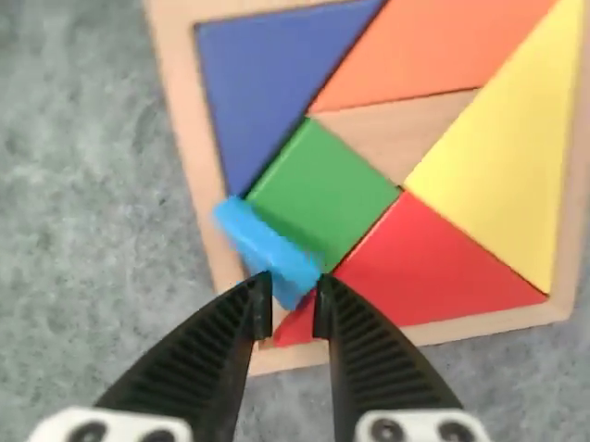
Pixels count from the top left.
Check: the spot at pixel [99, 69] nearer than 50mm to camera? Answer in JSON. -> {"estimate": false}
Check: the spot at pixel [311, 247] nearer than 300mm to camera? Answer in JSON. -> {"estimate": true}
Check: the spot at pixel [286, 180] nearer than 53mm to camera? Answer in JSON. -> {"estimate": false}
